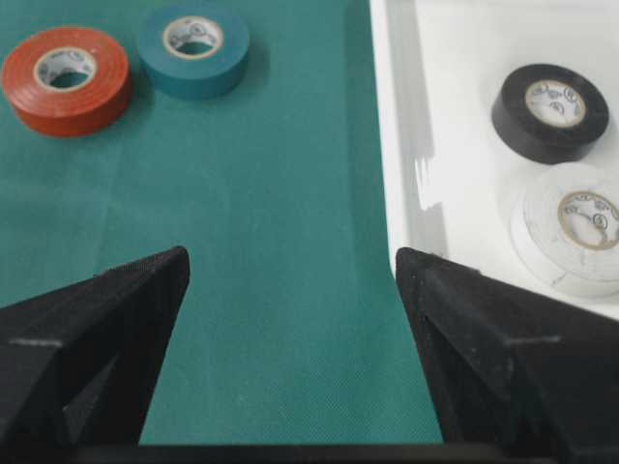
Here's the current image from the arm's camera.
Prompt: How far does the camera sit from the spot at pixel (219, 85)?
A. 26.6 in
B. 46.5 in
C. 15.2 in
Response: C

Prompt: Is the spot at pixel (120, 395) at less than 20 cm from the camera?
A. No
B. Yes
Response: B

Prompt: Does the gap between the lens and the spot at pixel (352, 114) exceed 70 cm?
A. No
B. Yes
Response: A

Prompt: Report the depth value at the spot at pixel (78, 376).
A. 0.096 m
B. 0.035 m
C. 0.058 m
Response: A

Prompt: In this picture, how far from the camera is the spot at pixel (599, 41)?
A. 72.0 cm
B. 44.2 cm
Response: B

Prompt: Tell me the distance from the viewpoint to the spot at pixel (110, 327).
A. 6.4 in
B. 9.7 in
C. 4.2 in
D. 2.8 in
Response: C

